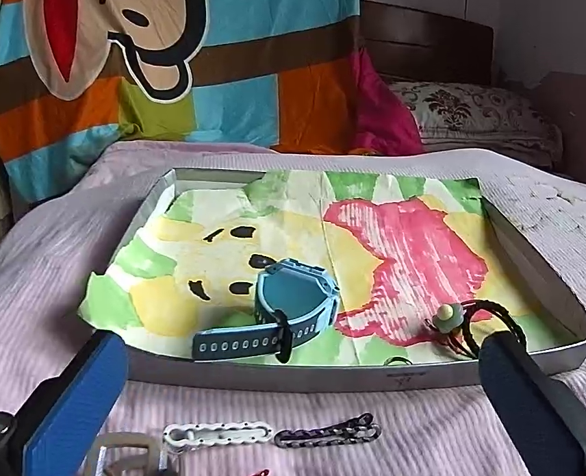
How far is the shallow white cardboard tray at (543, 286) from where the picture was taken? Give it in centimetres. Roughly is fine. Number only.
32
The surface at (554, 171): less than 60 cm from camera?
no
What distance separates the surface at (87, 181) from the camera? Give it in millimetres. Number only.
808
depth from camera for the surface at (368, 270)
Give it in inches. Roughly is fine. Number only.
14
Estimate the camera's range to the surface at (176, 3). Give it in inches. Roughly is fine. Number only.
49
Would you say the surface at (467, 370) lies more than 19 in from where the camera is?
no
